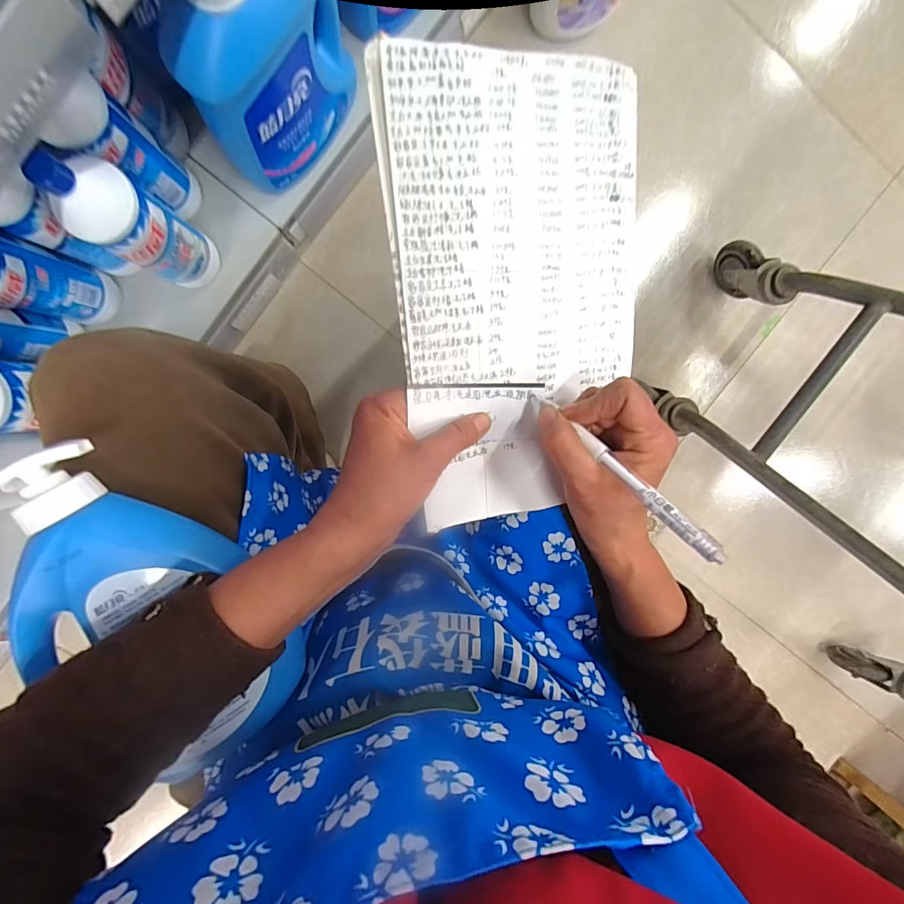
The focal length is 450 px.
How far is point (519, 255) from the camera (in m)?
0.284
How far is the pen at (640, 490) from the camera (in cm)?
26.0
